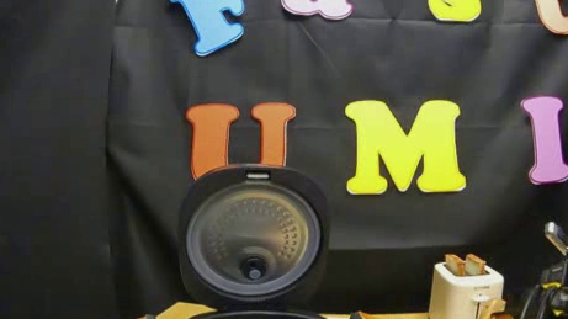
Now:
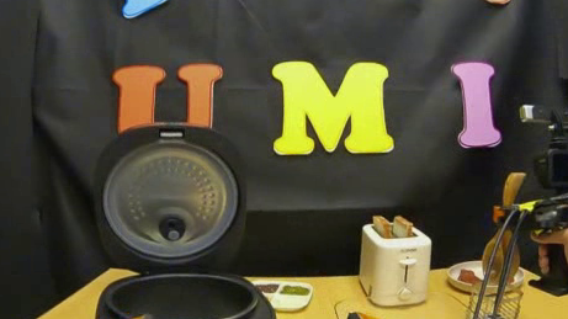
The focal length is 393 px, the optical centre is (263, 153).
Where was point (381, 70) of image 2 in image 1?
[452, 108]
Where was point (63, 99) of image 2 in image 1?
[138, 133]
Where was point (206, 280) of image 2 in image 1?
[284, 317]
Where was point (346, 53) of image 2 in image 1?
[418, 91]
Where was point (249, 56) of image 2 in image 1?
[322, 94]
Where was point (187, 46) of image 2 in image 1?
[261, 84]
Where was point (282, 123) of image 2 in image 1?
[356, 163]
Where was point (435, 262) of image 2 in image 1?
[507, 300]
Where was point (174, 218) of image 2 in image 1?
[256, 257]
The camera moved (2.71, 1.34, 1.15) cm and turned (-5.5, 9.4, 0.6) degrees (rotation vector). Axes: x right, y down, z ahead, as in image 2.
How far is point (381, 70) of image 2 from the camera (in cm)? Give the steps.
Match in image 1: (452, 108)
Lens distortion: too large to triangulate
Depth by eye ≈ 102.5 cm
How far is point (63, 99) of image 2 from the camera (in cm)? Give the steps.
Match in image 1: (138, 133)
Lens distortion: too large to triangulate
Depth by eye ≈ 101.1 cm
